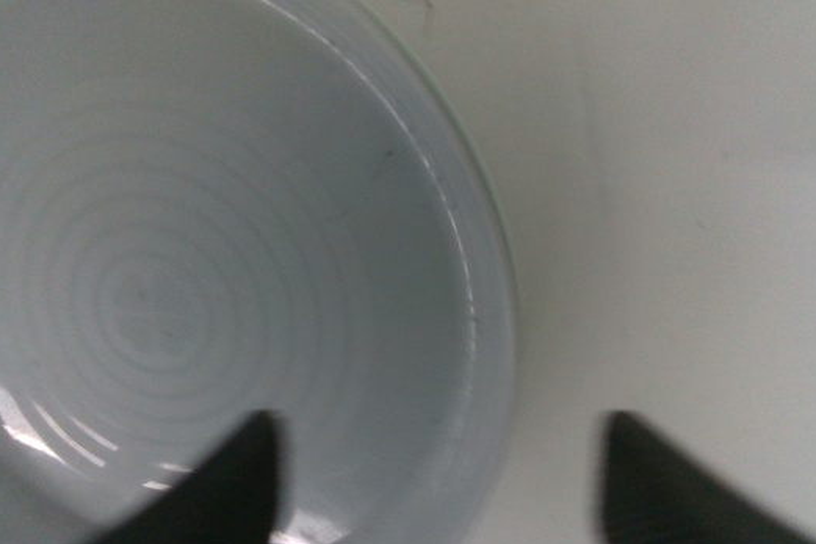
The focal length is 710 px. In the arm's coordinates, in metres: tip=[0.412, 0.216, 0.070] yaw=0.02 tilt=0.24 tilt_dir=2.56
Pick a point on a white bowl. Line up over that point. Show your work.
White bowl: at (201, 243)
Spot straight below the gripper: (467, 368)
Gap right in the picture ≈ -0.067 m
Gap up in the picture ≈ 0.029 m
Picture right, in the arm's axes = (cos(yaw), sin(yaw)) = (cos(0.02), sin(0.02)) = (1.000, 0.020)
Picture up, in the arm's axes = (-sin(yaw), cos(yaw)) = (-0.020, 1.000)
Move = gap right * picture right + gap up * picture up = -0.067 * (1.000, 0.020) + 0.029 * (-0.020, 1.000) = (-0.068, 0.028) m
New position = tip + move = (0.412, 0.216) + (-0.068, 0.028) = (0.344, 0.244) m
Distance to move = sqrt((-0.068)^2 + 0.028^2) = 0.074 m
Already lined up (within 0.02 m)? 0.074 >= 0.02, so no
